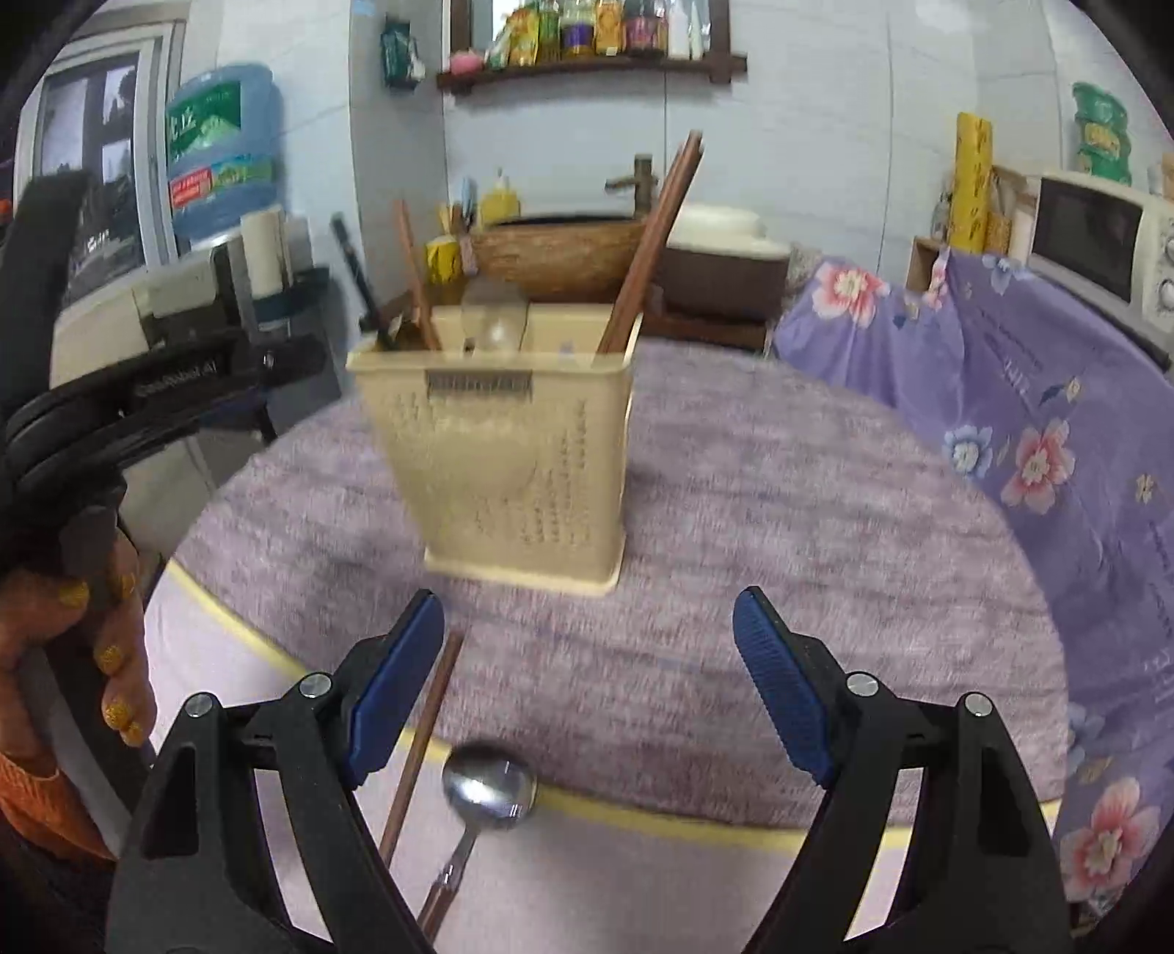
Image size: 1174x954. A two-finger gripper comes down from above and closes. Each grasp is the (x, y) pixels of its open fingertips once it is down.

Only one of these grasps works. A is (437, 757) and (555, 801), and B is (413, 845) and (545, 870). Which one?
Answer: A

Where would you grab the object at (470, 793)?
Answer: [[429, 778], [555, 784]]

